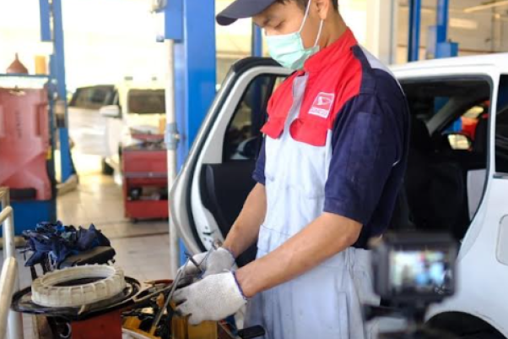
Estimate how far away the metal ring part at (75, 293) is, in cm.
120.5
